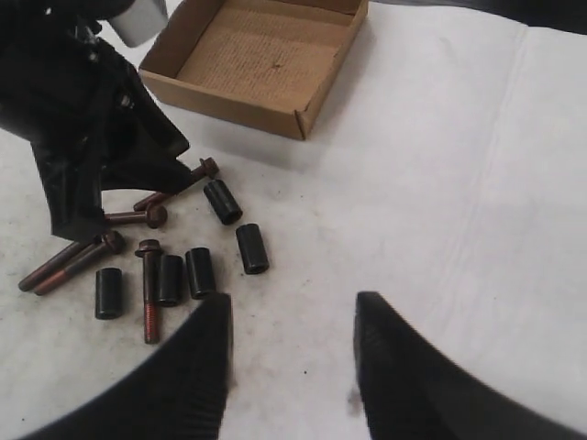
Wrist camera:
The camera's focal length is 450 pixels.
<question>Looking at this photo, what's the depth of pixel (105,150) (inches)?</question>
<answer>9.9in or so.</answer>
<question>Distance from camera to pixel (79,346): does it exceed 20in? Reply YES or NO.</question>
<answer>NO</answer>
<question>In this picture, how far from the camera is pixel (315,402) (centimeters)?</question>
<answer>Roughly 28.0cm.</answer>
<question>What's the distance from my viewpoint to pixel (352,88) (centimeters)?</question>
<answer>Roughly 38.5cm.</answer>
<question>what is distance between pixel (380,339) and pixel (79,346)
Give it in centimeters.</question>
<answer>About 29.8cm.</answer>
